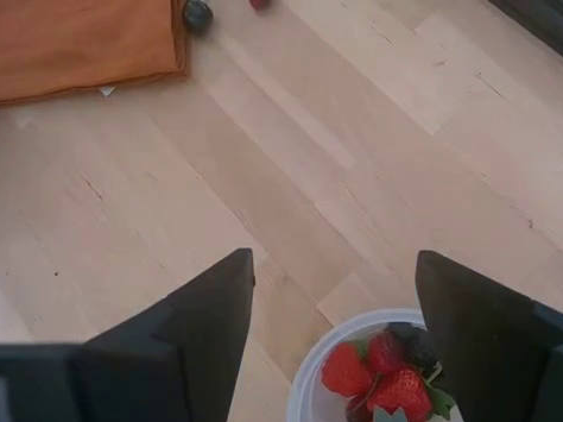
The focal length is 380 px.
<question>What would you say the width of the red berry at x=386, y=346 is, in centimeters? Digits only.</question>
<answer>2.1</answer>
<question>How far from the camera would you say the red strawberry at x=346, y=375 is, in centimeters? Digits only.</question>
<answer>20.8</answer>
